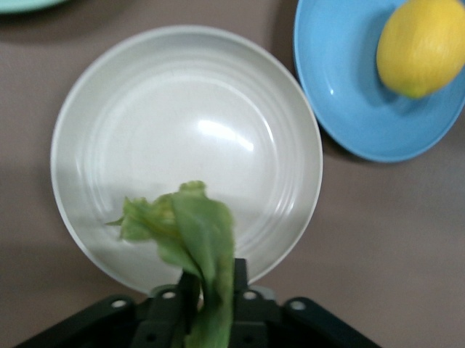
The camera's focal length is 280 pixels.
| jaw tip to the blue plate at pixel column 383, row 126 distance | 8.4 inches |
| fingertips to the lemon at pixel column 420, row 54 | 9.0 inches |
